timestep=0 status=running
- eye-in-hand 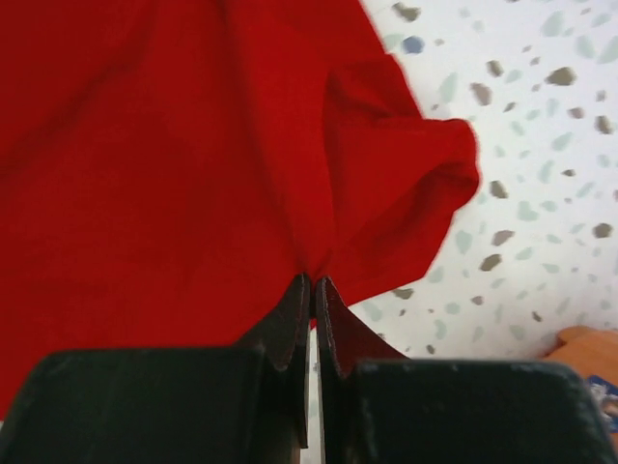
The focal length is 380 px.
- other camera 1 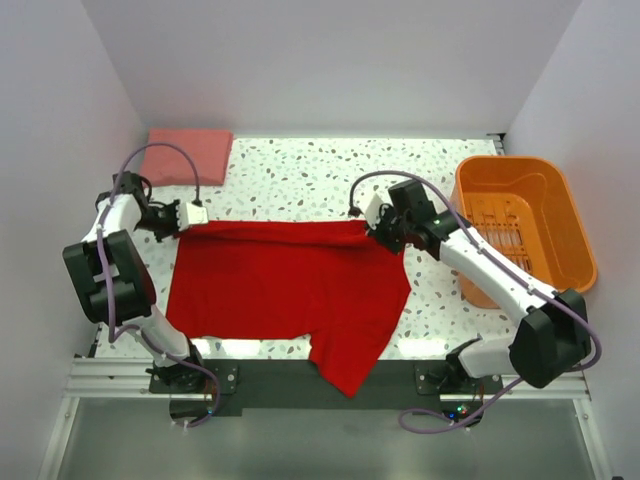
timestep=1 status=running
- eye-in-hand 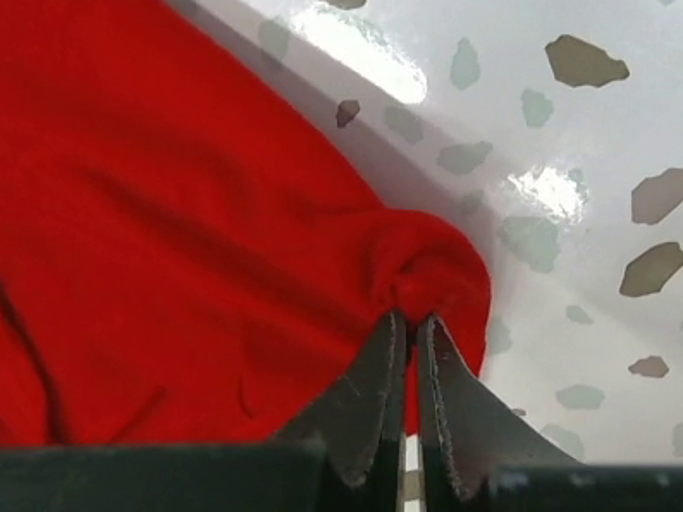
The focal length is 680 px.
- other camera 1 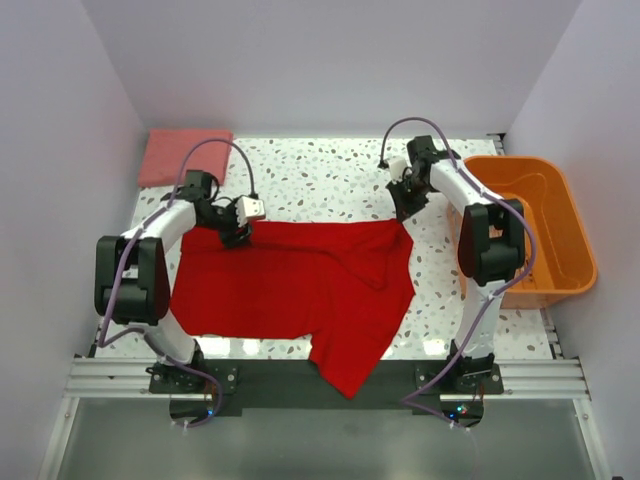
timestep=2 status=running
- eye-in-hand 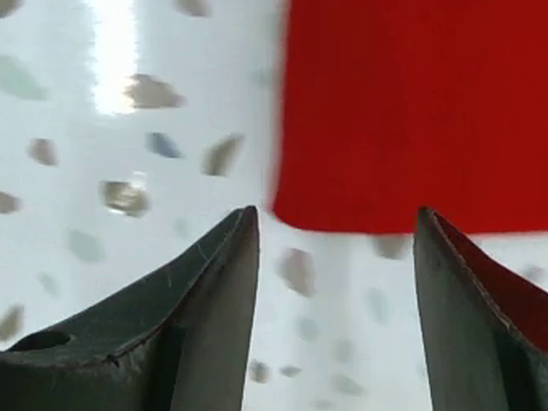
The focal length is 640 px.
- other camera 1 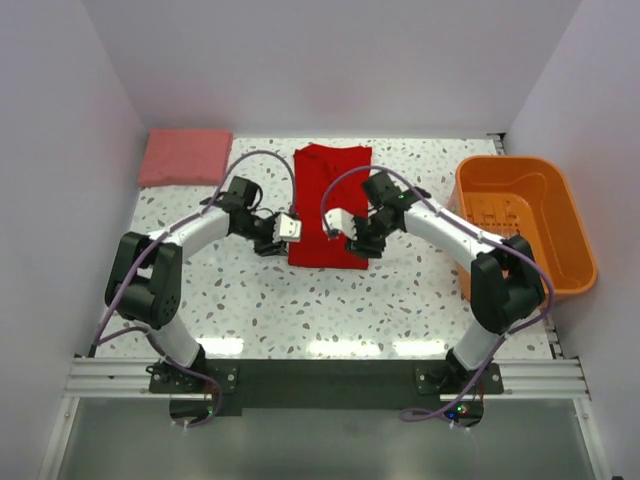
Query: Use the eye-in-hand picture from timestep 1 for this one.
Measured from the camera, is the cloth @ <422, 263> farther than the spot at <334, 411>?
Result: yes
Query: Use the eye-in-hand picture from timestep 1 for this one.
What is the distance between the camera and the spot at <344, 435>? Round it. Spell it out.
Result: eight centimetres
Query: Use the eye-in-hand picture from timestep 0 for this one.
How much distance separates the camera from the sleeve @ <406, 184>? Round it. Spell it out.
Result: twenty-six centimetres
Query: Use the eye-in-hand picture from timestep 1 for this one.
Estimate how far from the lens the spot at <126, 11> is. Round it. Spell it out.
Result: seventeen centimetres
